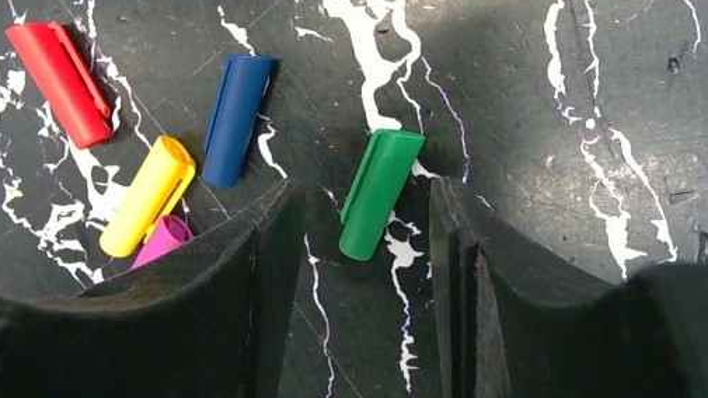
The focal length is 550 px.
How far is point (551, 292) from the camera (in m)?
0.07
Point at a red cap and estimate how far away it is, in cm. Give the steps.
Location: (45, 46)
Edges: (30, 22), (100, 140)
Span in the image = √((100 - 30)² + (140 - 22)²) = 137 px
True span ≈ 4.0 cm
Depth = focal length × true span / span in the image = 550 × 4.0 / 137 = 16.1 cm
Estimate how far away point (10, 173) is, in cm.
18.3
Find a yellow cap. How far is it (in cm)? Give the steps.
Location: (166, 173)
Edges: (127, 189), (169, 213)
Span in the image = √((169 - 127)² + (213 - 189)²) = 48 px
True span ≈ 1.4 cm
Depth = focal length × true span / span in the image = 550 × 1.4 / 48 = 16.0 cm
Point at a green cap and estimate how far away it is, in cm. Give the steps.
Location: (384, 170)
Edges: (345, 254), (401, 131)
Span in the image = √((401 - 345)² + (254 - 131)²) = 135 px
True span ≈ 4.1 cm
Depth = focal length × true span / span in the image = 550 × 4.1 / 135 = 16.7 cm
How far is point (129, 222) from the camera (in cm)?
17.1
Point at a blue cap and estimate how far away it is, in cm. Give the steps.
Location: (247, 74)
Edges: (213, 186), (251, 57)
Span in the image = √((251 - 213)² + (186 - 57)²) = 134 px
True span ≈ 4.1 cm
Depth = focal length × true span / span in the image = 550 × 4.1 / 134 = 16.8 cm
